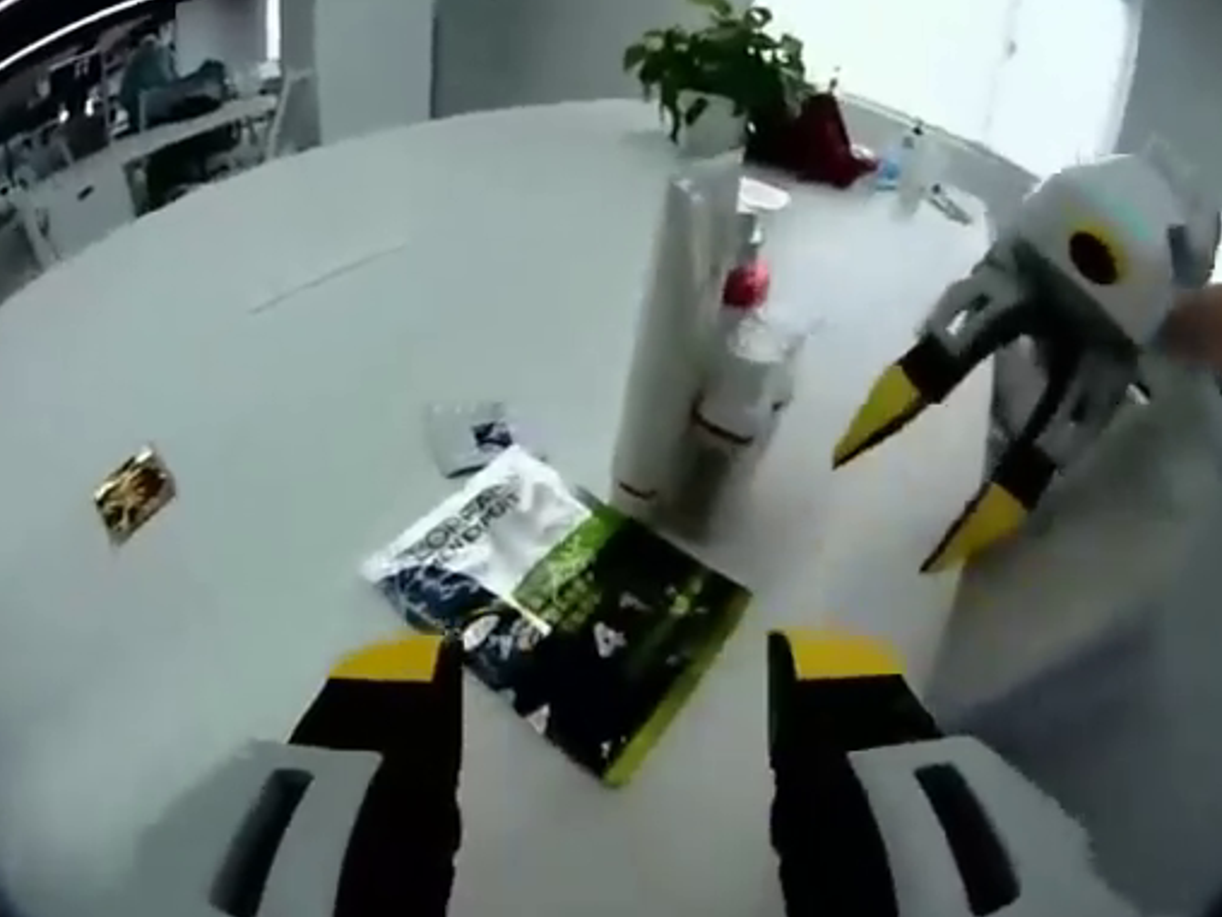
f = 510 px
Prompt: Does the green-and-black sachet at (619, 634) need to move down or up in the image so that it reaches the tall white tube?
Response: up

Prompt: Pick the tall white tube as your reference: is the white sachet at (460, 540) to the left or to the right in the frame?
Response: left

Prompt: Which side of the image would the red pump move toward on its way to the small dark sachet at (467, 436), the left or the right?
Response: left

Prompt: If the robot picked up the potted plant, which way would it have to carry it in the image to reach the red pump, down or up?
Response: down

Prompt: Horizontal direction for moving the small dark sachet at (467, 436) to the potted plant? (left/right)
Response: right

